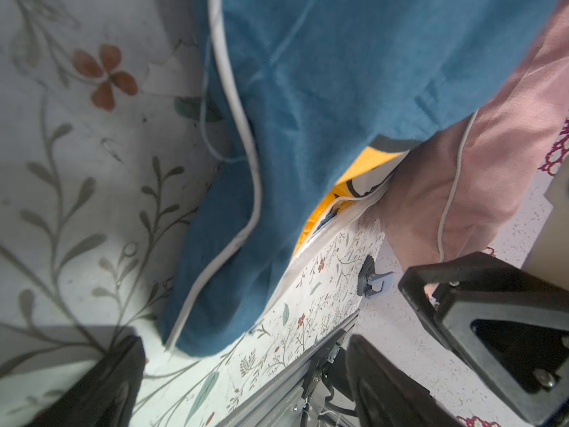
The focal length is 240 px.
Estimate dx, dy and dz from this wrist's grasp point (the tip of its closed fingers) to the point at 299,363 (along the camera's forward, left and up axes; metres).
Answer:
(0.194, -0.027, -0.118)

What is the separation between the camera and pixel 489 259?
0.613 ft

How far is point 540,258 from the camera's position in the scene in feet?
0.60

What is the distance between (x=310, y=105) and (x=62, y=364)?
0.10 metres

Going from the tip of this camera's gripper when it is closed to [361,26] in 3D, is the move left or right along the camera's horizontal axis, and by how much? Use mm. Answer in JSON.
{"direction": "right", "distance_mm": 27}

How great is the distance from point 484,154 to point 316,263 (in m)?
0.18

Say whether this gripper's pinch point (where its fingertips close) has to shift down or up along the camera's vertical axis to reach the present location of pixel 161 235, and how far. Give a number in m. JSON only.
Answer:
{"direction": "up", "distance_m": 0.043}

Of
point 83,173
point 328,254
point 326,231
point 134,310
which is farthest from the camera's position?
point 328,254

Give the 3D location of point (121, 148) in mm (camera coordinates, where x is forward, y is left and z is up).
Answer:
(63, 46, 17)

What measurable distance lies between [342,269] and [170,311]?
24.7 centimetres

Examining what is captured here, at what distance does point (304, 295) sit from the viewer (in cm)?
22.5

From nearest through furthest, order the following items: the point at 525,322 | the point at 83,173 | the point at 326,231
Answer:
the point at 83,173, the point at 525,322, the point at 326,231

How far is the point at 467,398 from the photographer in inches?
24.71

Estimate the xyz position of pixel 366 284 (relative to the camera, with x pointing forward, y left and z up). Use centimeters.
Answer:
(44.5, -14.2, -11.8)

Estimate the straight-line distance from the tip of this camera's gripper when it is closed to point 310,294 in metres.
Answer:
0.15

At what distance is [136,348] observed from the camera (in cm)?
7.7

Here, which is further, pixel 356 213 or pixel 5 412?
pixel 356 213

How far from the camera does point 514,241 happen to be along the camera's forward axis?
2.028 ft

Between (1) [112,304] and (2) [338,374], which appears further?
(2) [338,374]

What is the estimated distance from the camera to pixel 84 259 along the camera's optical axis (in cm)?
6.3

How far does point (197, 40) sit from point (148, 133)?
0.03m

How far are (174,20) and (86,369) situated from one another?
0.348ft

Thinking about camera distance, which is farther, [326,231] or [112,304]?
[326,231]

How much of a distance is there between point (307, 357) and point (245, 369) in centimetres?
16.7

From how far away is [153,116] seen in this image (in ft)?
0.22

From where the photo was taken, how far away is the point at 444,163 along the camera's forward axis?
26.4 cm

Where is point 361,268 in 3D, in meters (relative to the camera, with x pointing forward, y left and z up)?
(0.412, -0.125, -0.085)
